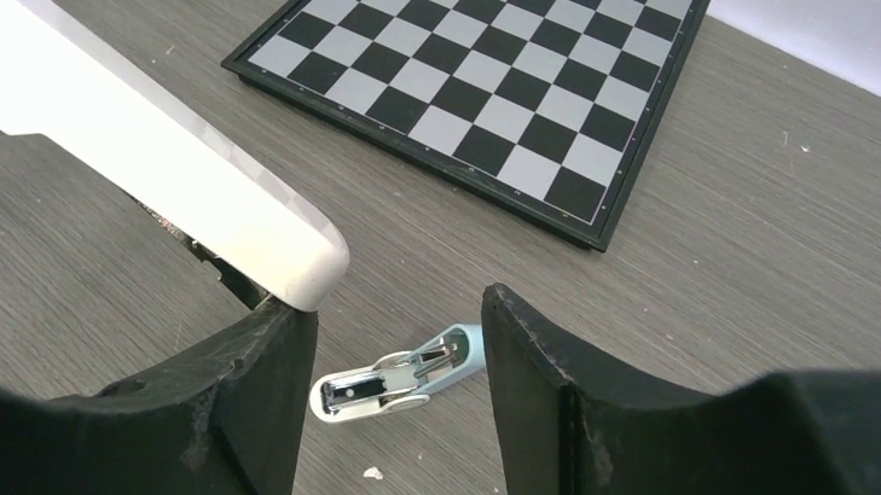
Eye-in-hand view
Q1. Can the camera see the black-and-white chessboard right now?
A1. Yes.

